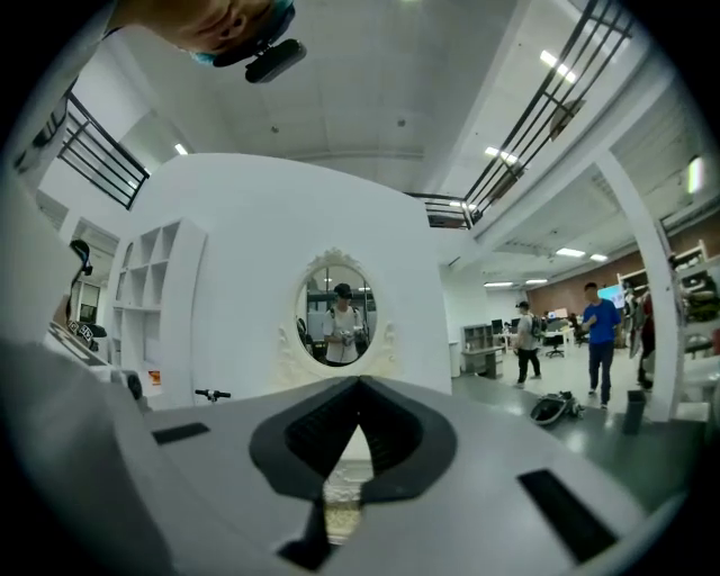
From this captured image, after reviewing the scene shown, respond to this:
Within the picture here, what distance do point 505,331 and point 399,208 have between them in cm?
550.7

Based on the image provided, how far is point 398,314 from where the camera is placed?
34.95 inches

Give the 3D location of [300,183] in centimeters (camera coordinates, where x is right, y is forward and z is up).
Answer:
(-44.7, 104.8, 76.9)

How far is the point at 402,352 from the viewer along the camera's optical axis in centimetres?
84.1

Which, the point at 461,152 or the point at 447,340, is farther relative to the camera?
the point at 461,152

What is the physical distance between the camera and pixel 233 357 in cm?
79.5

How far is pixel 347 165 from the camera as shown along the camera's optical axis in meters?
3.987

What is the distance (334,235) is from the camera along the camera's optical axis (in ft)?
3.160

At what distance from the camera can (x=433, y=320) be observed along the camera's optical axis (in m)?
0.901

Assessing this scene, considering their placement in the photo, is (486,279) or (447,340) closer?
(447,340)

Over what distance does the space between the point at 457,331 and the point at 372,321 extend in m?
3.698

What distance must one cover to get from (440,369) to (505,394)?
92.06 inches

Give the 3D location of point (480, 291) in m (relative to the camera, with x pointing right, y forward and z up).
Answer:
(3.133, 4.013, -0.001)

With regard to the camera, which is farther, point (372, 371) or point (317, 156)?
point (317, 156)

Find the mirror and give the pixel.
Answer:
(338, 309)

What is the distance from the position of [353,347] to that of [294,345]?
0.310 metres

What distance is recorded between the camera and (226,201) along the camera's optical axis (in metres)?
1.010

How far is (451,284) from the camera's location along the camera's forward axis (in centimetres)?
400.9
